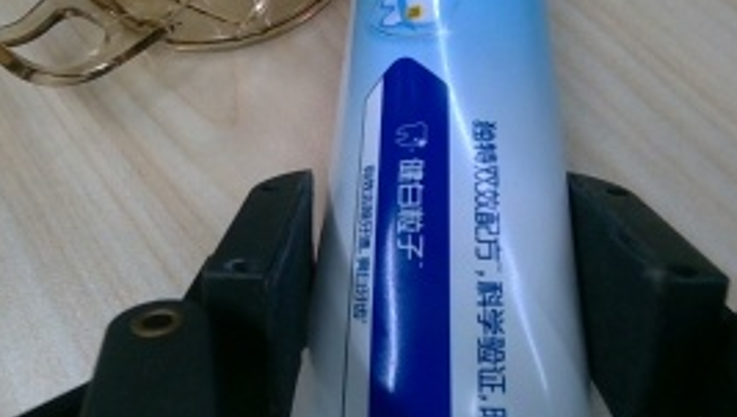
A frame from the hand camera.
Camera-to-point at (142, 56) range (millimetres)? approximately 141 mm
Depth to the point at (683, 332), please. Report lengths in millimetres. approximately 66 mm
depth of the point at (12, 238)
Report lengths in millimetres. approximately 123 mm
Between the point at (619, 117) and the point at (661, 53), how far is it (millimetres)? approximately 21 mm
Find the distance between the point at (288, 346) and the camera. Report lengths in millimetres. approximately 76 mm
Please tell me the depth of the point at (349, 388) as seen from the camera. Report lengths in millimetres. approximately 73 mm
